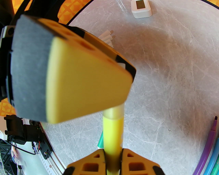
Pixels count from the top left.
Question: Estimate how far from the lens the yellow pen near <112, 133> is. I need it in m. Round it.
Answer: 0.07 metres

Question: Estimate how far from the lens point <126, 152> is. I need it in m. Round it.
Answer: 0.08 metres

Question: Estimate how far from the lens point <65, 130> is. I need it in m. Round it.
Answer: 0.28 metres

Question: Estimate how far from the lens point <57, 149> is. I need it in m. Round it.
Answer: 0.28 metres

Question: Estimate how far from the lens point <48, 105> is. I need it in m. Round it.
Answer: 0.04 metres

